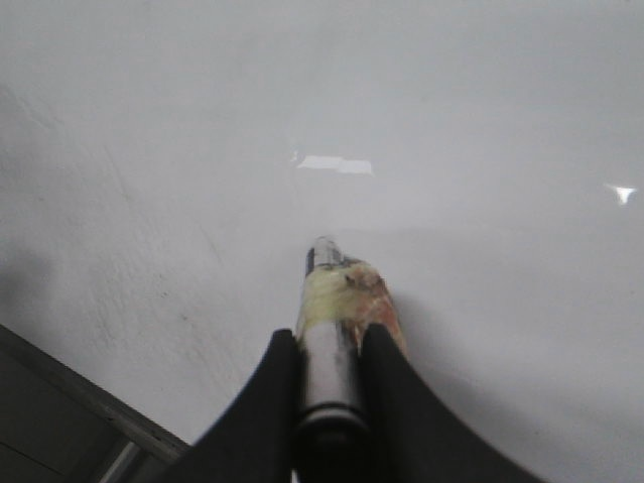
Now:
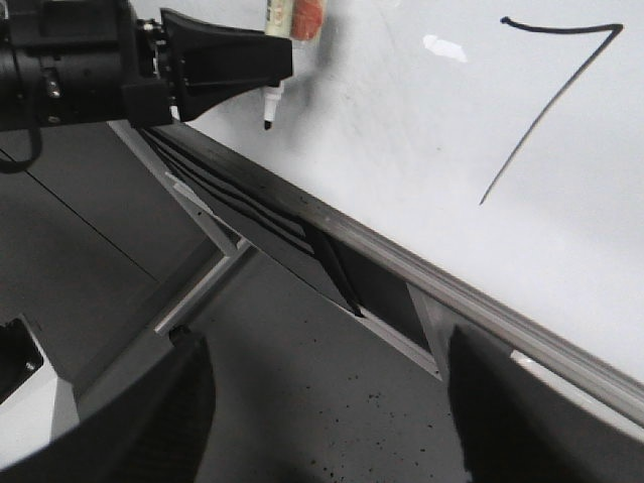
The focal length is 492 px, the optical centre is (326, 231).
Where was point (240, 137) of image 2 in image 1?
[82, 358]
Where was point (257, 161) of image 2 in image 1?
[103, 386]
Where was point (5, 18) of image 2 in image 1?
out of view
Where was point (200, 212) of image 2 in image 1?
hidden
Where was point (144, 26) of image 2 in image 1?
out of view
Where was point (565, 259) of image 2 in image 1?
out of view
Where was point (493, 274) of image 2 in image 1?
out of view
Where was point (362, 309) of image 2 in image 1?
out of view
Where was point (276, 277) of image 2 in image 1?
hidden
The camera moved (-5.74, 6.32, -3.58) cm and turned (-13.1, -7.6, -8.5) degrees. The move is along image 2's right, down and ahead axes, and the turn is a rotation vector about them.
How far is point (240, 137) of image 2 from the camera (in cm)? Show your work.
In image 1: (82, 358)
Lens distortion: small
Corrected for the turn = (82, 358) rotated by (13.1, 7.6, 8.5) degrees = (157, 210)
Disparity in x = 157 − 240 = -83 px
Pixels from centre = 157 − 326 = -169 px
Depth = (focal length × move right − pixels from centre × move ahead) / disparity = (492 × (-5.74) − (-169) × (-3.58)) / (-83) = (-2824.08 − 605.02) / (-83) = -3429.1 / (-83) = 41.3 cm
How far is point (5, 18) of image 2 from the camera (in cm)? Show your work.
In image 1: out of view, so can't triangulate
Depth ≈ 24.7 cm
